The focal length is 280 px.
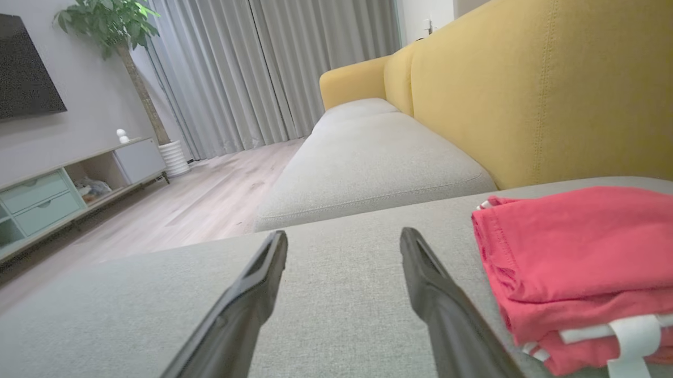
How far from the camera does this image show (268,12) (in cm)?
329.0

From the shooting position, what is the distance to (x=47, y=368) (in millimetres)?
255

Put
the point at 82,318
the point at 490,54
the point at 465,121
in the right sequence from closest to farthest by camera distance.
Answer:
the point at 82,318, the point at 490,54, the point at 465,121

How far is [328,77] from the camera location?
2755 millimetres

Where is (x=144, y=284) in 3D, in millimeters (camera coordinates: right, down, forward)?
(-263, 131, 370)

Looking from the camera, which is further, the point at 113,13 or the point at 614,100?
the point at 113,13

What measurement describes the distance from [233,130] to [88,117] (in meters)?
1.523

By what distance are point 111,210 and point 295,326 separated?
2.897m

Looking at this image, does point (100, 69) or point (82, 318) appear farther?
point (100, 69)

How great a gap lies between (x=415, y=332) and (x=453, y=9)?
1.844 meters

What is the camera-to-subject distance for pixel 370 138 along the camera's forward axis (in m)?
0.973

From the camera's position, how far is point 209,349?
0.059 m

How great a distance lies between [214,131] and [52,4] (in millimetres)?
1801

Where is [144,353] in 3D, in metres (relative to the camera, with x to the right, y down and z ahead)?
(-0.181, 0.154, 0.245)

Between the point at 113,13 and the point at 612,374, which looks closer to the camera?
the point at 612,374

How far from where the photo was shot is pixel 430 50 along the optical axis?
1.099 meters

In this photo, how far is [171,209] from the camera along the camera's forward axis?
2.013 metres

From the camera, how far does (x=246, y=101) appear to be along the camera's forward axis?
362.7 cm

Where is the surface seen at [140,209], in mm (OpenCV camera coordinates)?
(-1582, 167, 2238)

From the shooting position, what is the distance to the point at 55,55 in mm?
2322

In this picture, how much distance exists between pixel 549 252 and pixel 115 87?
147.20 inches

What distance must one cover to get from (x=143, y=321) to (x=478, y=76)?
2.534ft

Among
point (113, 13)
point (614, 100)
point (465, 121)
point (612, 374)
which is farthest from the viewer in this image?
point (113, 13)
